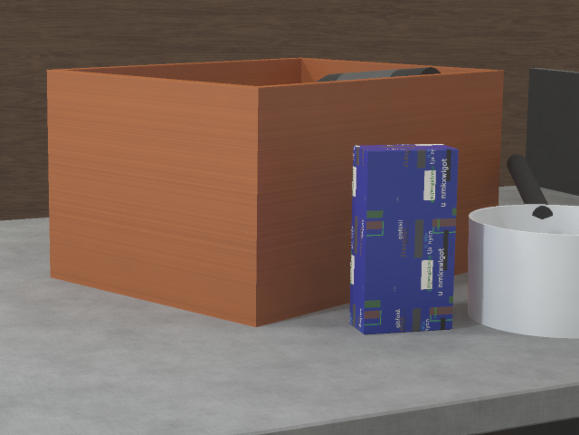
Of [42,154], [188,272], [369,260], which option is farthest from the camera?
[42,154]

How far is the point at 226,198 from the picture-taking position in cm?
125.2

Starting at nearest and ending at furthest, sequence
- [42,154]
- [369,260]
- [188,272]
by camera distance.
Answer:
[369,260]
[188,272]
[42,154]

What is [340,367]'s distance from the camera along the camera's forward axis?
112.1 cm

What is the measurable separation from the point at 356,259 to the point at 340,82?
0.581 feet

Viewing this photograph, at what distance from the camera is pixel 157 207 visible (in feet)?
4.32

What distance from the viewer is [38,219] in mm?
1787

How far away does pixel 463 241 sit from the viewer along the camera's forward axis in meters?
1.49

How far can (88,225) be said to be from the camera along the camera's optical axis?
1.39 m

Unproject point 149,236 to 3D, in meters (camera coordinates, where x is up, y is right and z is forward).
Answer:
(-0.018, -0.137, 1.329)

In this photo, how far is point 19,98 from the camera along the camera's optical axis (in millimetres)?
4277

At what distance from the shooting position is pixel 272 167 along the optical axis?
1.24m

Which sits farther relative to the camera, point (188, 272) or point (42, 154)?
point (42, 154)

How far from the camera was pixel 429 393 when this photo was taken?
105.3 cm

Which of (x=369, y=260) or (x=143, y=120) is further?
(x=143, y=120)

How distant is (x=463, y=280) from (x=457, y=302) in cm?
10.3

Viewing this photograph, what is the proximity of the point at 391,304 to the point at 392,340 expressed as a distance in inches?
1.42

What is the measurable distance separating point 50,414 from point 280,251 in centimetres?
33.7

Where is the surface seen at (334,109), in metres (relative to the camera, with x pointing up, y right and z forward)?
(0.103, 0.043, 1.292)

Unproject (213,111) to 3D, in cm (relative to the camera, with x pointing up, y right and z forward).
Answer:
(9.7, -7.1, 125.1)

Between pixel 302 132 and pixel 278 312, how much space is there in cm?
16.9

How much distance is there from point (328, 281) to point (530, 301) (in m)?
0.20
